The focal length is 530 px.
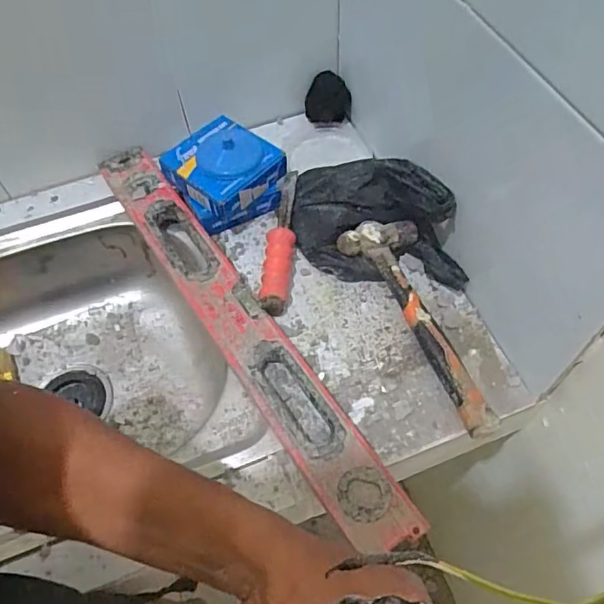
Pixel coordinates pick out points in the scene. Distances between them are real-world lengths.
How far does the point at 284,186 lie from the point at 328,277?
0.439 feet

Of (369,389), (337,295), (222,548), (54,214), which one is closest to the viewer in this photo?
(222,548)

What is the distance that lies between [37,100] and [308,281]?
16.93 inches

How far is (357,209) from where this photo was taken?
60.4 centimetres

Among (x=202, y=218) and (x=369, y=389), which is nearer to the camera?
(x=369, y=389)

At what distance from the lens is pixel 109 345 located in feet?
2.384

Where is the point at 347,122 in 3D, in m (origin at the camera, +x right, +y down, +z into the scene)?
(0.064, -0.252, 0.744)

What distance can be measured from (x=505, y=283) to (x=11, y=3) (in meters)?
0.698

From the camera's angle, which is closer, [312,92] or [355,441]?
[355,441]

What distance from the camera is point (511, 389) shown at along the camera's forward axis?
20.89 inches

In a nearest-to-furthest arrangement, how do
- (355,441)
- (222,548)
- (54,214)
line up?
1. (222,548)
2. (355,441)
3. (54,214)

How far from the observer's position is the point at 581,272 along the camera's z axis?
2.473 feet

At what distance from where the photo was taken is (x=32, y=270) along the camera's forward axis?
69.7 cm

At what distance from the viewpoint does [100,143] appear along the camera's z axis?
780 mm

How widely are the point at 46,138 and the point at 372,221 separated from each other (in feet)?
1.581

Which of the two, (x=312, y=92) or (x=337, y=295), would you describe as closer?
(x=337, y=295)

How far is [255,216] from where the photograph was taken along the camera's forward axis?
665 mm

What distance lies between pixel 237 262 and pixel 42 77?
337 mm

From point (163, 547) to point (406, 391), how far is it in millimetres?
295

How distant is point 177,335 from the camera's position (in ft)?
2.384

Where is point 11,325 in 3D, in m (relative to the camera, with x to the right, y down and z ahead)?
(-0.390, 0.032, 0.713)

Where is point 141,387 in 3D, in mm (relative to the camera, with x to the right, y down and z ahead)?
(-211, 112, 694)

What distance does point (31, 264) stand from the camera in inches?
27.32
